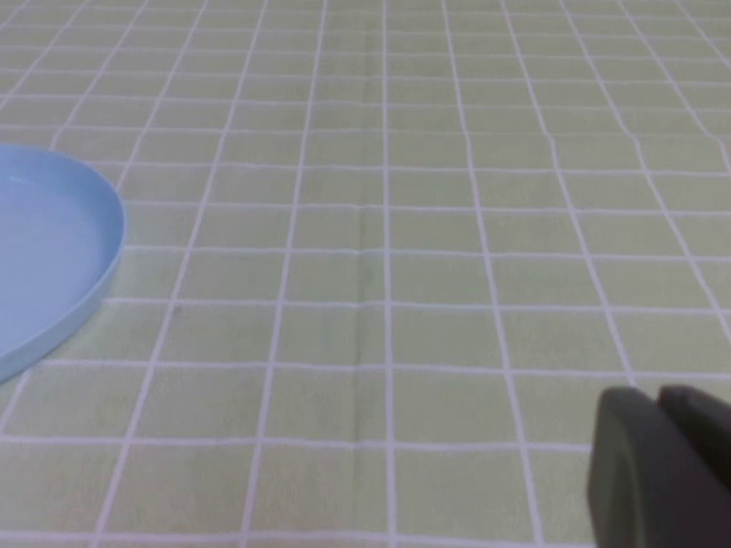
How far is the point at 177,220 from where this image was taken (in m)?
0.41

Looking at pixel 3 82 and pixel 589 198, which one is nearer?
pixel 589 198

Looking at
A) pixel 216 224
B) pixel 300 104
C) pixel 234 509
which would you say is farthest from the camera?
pixel 300 104

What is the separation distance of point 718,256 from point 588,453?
15.6 cm

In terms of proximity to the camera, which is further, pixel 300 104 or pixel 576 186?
pixel 300 104

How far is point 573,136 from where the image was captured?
1.623 feet

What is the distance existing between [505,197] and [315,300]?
0.14 meters

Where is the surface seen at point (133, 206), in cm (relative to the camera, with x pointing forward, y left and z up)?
(42.5, 12.5, 3.7)

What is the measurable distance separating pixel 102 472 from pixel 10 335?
91 millimetres

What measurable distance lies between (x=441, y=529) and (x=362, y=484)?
0.03m

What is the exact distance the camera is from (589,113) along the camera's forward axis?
52.1cm

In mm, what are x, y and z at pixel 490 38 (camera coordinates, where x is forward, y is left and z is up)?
(618, -97, 182)

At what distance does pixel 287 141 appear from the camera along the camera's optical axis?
48.5cm

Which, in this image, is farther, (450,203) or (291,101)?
(291,101)

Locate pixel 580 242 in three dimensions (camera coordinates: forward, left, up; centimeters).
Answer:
(40.5, -11.0, 1.6)

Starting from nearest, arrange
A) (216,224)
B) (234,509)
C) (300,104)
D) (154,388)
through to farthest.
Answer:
(234,509)
(154,388)
(216,224)
(300,104)

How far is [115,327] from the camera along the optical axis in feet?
1.14

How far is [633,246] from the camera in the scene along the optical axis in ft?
1.32

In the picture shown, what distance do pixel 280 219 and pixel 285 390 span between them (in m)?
0.13

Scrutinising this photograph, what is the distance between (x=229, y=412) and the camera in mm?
308

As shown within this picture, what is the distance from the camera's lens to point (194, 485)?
28.1 cm

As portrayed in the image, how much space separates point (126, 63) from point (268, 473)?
0.39 m

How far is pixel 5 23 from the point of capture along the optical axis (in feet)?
2.06
